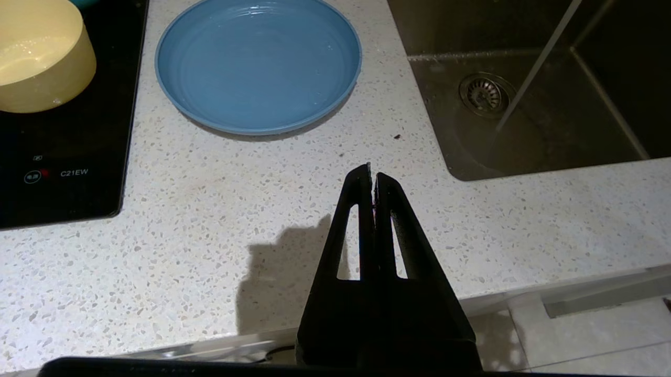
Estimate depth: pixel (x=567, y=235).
approx. 299 mm
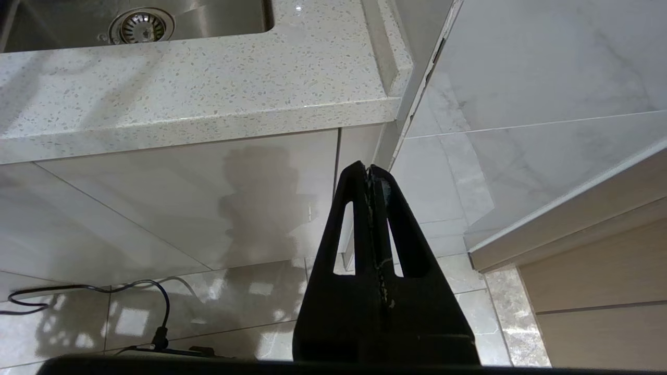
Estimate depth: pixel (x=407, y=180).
approx. 430 mm
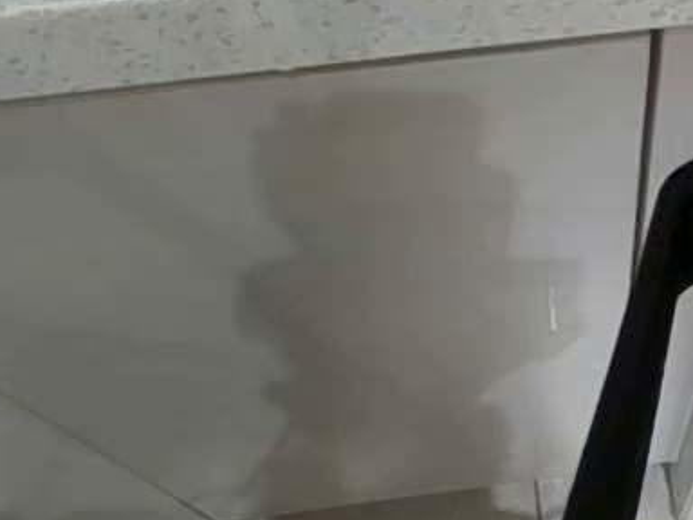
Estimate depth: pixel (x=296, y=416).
approx. 745 mm
